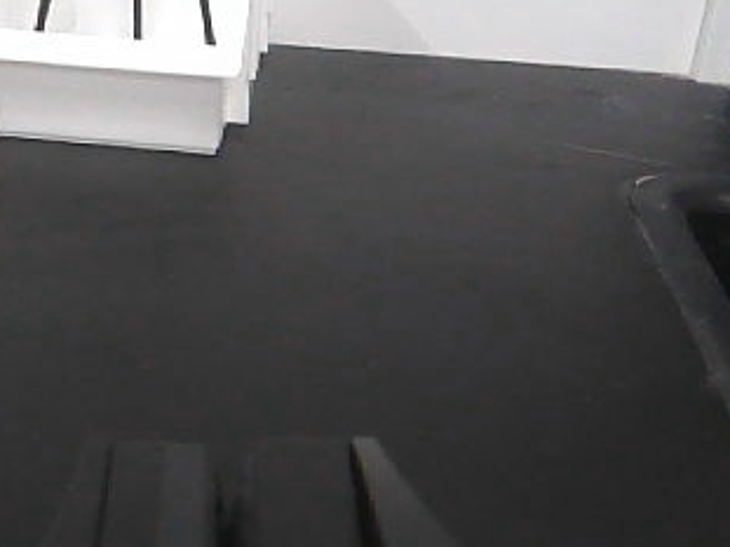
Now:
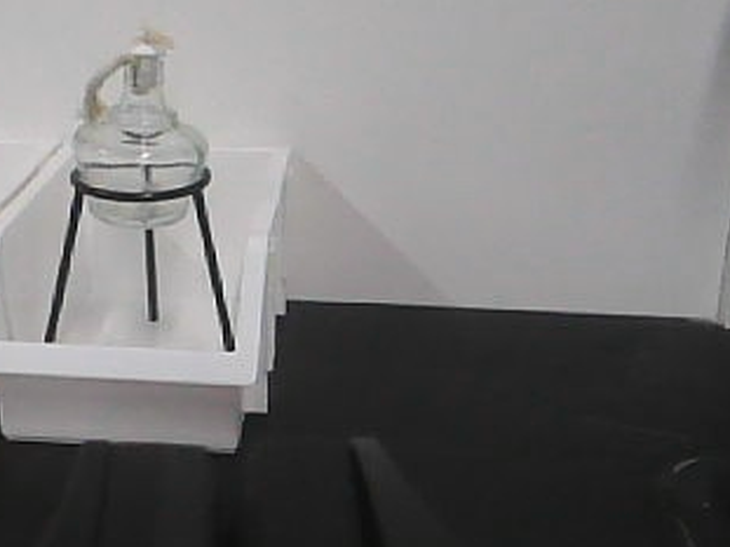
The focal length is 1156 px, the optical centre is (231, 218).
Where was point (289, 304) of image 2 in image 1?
[272, 45]
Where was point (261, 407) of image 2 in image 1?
[242, 117]
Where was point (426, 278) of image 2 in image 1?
[409, 25]
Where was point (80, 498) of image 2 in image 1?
on the gripper
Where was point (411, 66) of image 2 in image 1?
out of view
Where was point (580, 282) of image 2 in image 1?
[561, 35]
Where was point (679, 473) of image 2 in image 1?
[642, 186]
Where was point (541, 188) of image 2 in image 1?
out of view
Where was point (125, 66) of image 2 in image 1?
out of view
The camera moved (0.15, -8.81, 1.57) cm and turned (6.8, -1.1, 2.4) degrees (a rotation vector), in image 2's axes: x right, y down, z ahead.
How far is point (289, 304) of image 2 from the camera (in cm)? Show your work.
Match in image 1: (272, 45)
Lens distortion: small
Without the rotation = (272, 45) rotated by (-6.8, 1.1, -2.4) degrees = (289, 181)
Disparity in y = 181 - 304 = -123 px
Pixels from centre = 181 - 218 = -37 px
Depth = (focal length · move down - pixels from centre · move ahead) / disparity = (1156 · (-8.81) - (-37) · 1.57) / (-123) = (-10184.36 - (-58.09)) / (-123) = -10126.27 / (-123) = 82.3 cm
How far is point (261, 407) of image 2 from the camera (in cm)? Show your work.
Match in image 1: (242, 117)
Lens distortion: small
Without the rotation = (242, 117) rotated by (-6.8, 1.1, -2.4) degrees = (263, 254)
Disparity in y = 254 - 407 = -153 px
Pixels from centre = 254 - 218 = 36 px
Depth = (focal length · move down - pixels from centre · move ahead) / disparity = (1156 · (-8.81) - 36 · 1.57) / (-153) = (-10184.36 - 56.52) / (-153) = -10240.88 / (-153) = 66.9 cm
